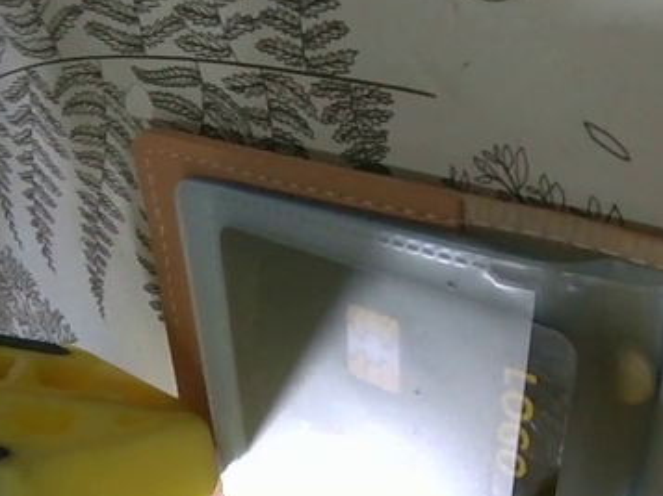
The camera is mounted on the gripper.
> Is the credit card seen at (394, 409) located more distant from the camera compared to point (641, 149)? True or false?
True
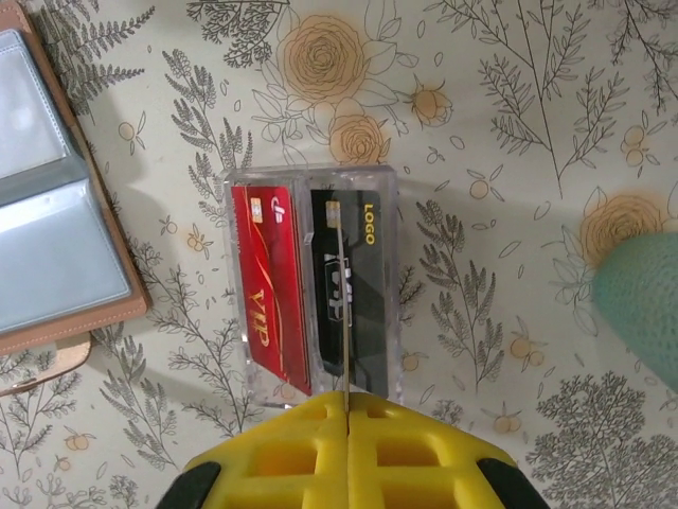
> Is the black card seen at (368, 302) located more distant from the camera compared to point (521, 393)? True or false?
False
